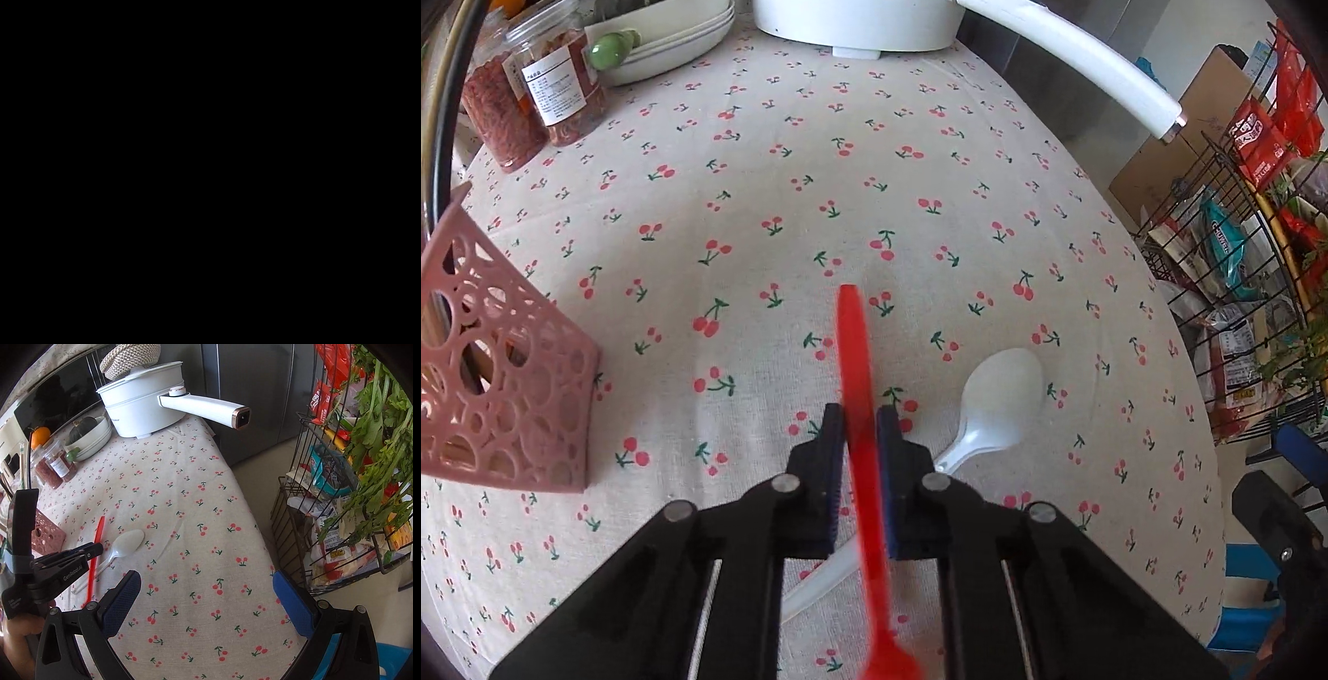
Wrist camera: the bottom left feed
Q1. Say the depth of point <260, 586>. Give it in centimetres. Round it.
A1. 17 centimetres

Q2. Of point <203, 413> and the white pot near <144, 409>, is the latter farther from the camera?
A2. yes

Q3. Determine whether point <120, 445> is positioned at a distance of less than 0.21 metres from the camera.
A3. no

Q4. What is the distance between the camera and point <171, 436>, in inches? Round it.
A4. 13 inches

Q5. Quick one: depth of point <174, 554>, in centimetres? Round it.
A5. 20 centimetres

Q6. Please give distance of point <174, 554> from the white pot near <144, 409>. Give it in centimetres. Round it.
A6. 33 centimetres

